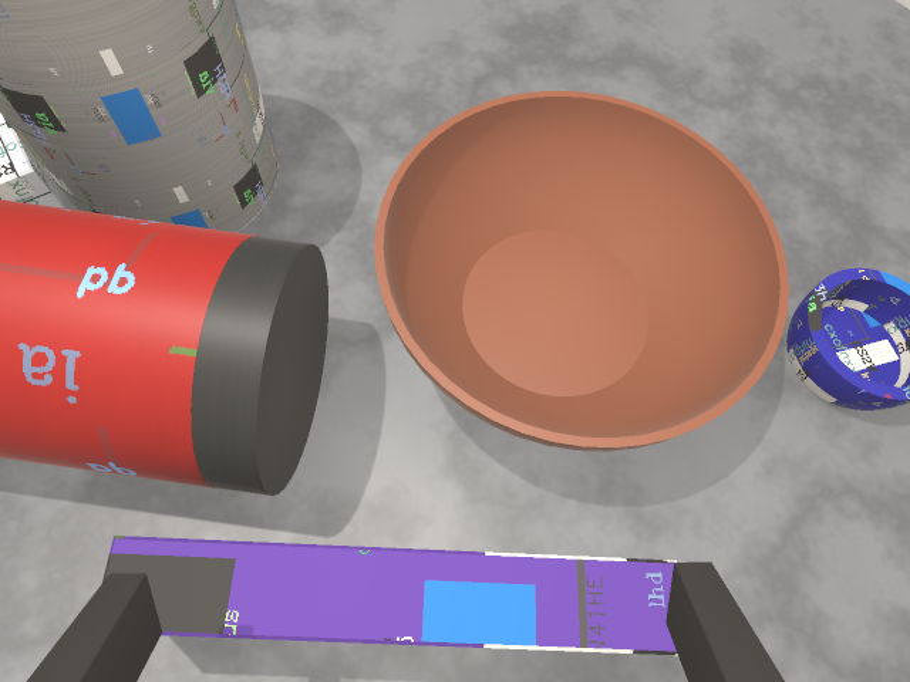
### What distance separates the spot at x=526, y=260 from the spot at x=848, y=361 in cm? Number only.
11.7

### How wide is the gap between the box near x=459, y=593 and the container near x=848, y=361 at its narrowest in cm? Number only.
9.3

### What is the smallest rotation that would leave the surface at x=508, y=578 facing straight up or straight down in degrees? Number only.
0

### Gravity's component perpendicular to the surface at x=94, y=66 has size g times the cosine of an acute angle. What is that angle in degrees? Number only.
90

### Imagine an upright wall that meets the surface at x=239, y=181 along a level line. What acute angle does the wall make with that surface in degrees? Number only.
0

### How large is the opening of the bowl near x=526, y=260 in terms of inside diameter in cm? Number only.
11.7

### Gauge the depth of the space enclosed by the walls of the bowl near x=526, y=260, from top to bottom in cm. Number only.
4.0

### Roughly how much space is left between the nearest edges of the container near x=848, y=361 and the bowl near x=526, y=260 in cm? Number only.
2.5

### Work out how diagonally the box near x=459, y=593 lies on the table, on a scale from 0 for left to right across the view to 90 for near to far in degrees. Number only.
2

